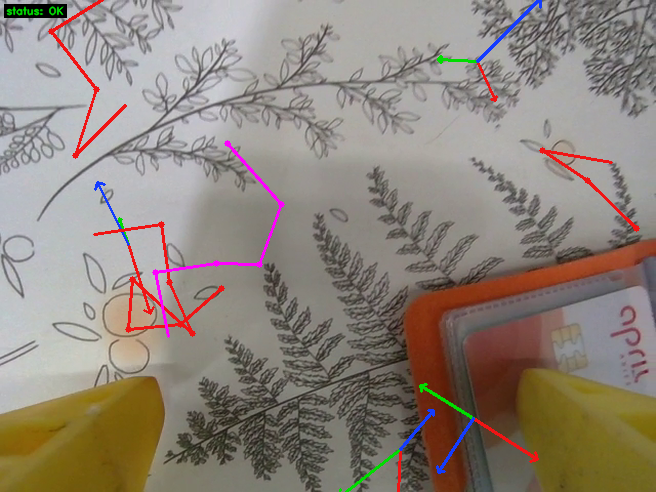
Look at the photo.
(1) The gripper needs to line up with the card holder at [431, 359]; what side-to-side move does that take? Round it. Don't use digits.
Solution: Two centimetres to the right
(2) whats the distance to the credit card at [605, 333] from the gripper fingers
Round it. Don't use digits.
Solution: Seven centimetres
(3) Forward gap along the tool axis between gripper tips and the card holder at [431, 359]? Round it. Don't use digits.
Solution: One centimetre
